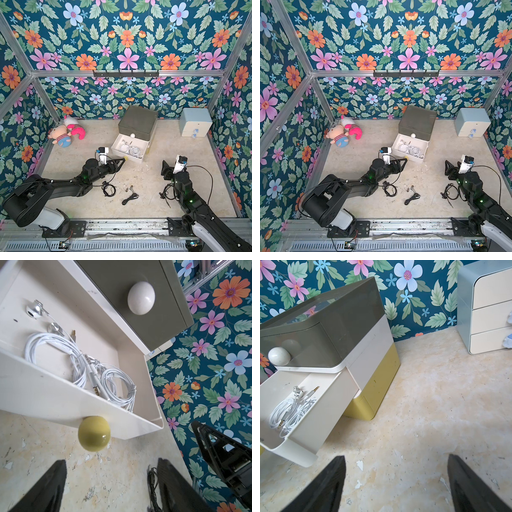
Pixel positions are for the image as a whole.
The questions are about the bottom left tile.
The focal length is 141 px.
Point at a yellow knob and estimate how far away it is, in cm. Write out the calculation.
Pixel: (94, 433)
Edges: (78, 433), (110, 433)
Apparent size = 110 - 78 = 32 px
Actual size ≈ 2.7 cm
Depth = focal length * actual size / apparent size = 141 * 2.7 / 32 = 11.9 cm
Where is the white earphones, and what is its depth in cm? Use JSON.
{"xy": [72, 362], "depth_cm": 15.8}
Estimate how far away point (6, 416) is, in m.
0.166
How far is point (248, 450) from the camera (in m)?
0.212
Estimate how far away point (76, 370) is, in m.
0.154
